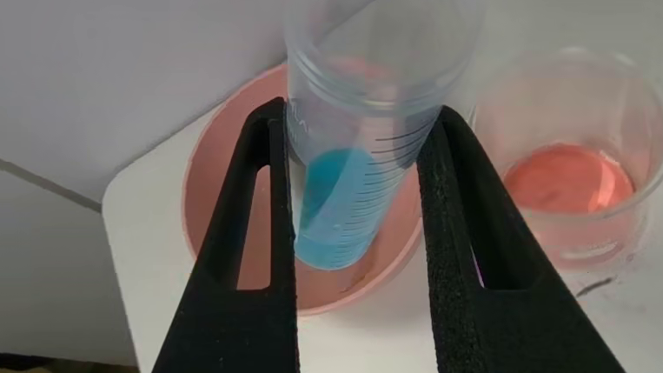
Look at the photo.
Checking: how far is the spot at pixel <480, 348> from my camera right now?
7.3 centimeters
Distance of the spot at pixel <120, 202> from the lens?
44.8 centimeters
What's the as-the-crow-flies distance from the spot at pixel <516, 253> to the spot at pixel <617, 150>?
27.8 centimeters
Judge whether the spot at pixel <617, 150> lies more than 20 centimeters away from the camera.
yes
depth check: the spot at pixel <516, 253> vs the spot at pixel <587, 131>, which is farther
the spot at pixel <587, 131>
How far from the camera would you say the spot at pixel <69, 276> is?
56.0 centimeters
